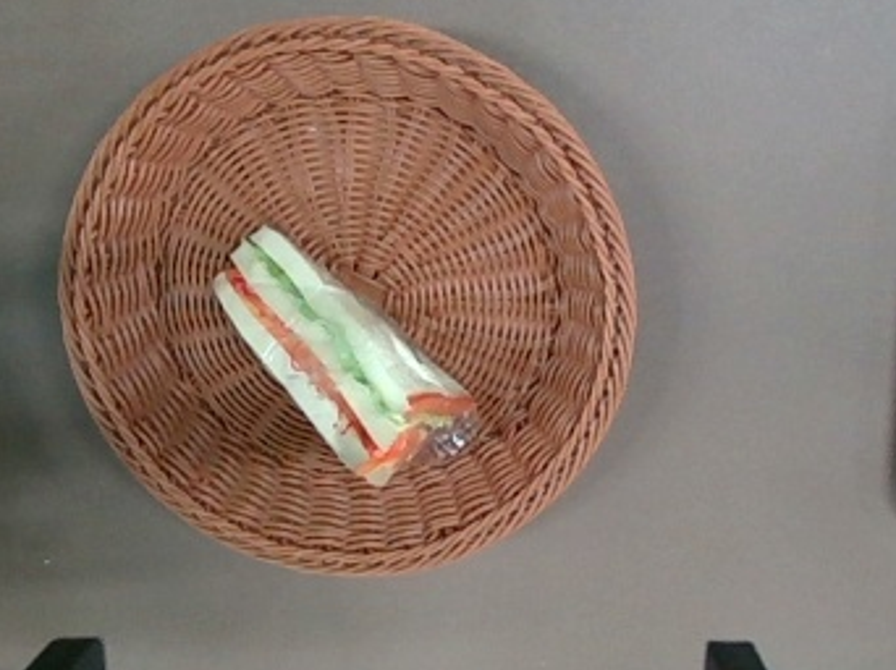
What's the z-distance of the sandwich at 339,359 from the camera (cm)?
Maybe 47.7 cm.

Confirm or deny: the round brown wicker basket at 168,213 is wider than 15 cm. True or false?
True.

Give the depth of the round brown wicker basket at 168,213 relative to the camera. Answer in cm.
Its depth is about 54.3 cm.

